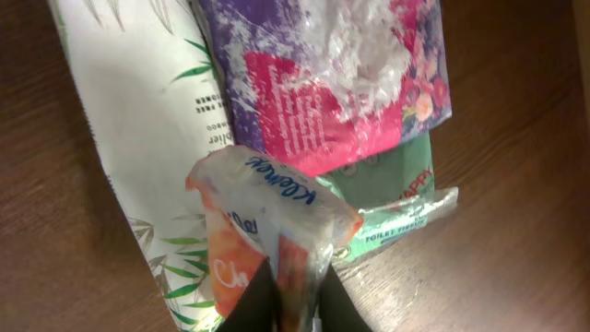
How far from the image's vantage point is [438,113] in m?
0.178

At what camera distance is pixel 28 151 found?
0.143 m

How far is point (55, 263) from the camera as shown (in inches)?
6.07

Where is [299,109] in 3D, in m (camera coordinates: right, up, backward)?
(0.003, 0.026, -0.141)

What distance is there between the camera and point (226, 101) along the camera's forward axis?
5.34 inches

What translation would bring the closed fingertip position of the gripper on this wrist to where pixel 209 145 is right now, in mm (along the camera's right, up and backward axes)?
(-37, 44, -39)

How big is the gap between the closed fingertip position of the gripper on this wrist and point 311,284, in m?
0.025

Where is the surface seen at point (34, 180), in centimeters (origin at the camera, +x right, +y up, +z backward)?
(-12.6, -0.7, -14.5)

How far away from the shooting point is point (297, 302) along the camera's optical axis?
7.2 cm

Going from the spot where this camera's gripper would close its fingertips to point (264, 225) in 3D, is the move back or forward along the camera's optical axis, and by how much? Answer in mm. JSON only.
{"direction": "back", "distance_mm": 17}

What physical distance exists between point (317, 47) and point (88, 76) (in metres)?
0.097

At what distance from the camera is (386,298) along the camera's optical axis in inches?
9.67

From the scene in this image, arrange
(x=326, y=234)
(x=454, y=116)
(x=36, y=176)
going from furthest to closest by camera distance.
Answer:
1. (x=454, y=116)
2. (x=36, y=176)
3. (x=326, y=234)

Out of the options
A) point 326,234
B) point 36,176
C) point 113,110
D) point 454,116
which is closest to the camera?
point 326,234

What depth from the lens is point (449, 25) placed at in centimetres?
22.8

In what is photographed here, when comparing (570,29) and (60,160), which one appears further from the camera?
(570,29)

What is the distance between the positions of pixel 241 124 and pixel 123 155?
5.2 cm

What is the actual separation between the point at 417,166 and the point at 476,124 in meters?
0.104

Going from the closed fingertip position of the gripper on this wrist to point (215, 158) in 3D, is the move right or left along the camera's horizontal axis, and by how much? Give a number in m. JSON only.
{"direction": "left", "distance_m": 0.026}

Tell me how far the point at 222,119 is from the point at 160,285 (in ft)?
0.265

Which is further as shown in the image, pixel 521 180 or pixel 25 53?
pixel 521 180

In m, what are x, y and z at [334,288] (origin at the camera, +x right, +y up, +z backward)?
(0.010, -0.029, -0.071)

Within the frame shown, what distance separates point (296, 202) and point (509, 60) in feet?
0.916

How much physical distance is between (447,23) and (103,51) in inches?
9.12

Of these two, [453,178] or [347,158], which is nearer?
[347,158]

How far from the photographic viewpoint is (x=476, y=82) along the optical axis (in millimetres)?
247

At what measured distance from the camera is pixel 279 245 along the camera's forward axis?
0.073 m
